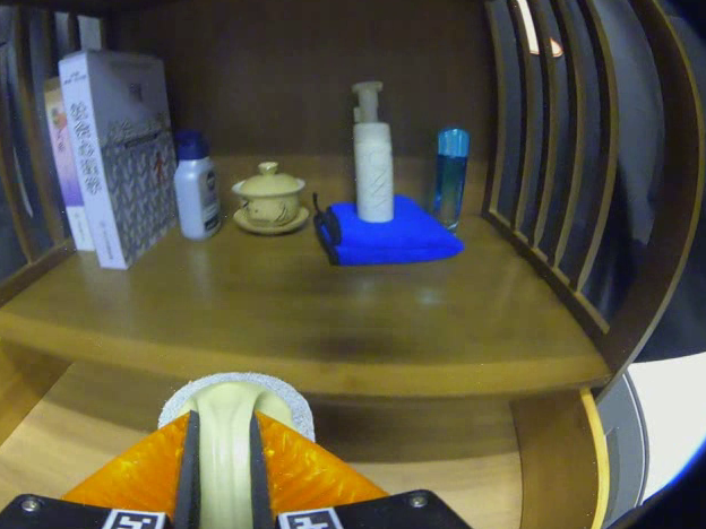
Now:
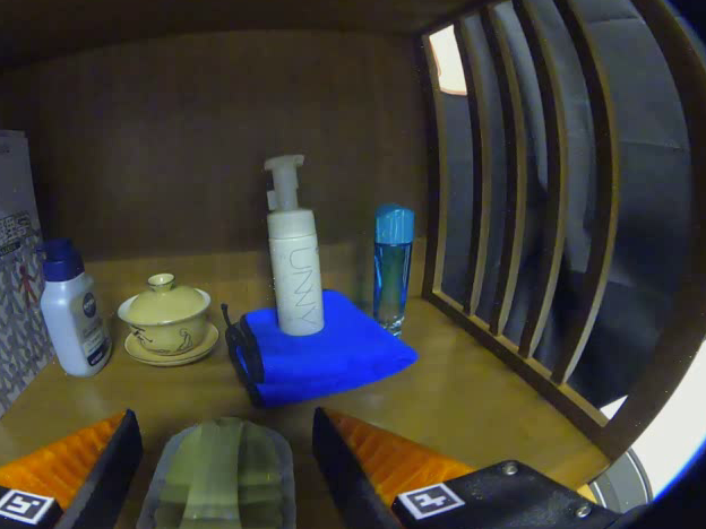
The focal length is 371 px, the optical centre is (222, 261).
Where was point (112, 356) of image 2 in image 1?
[223, 225]
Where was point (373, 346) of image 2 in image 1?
[430, 234]
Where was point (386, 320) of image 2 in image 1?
[445, 222]
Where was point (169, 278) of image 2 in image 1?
[274, 165]
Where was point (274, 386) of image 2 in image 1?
[349, 248]
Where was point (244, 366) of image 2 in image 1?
[327, 238]
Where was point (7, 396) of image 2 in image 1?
[136, 251]
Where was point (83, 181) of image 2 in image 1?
[206, 94]
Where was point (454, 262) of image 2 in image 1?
[506, 187]
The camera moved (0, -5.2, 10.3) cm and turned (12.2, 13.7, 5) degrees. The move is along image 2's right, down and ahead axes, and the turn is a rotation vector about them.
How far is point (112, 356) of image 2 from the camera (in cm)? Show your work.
Match in image 1: (223, 225)
Lens distortion: too large to triangulate
Estimated depth ~ 34.5 cm
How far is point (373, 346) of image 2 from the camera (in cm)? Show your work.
Match in image 1: (430, 234)
Lens distortion: too large to triangulate
Estimated depth ~ 28.8 cm
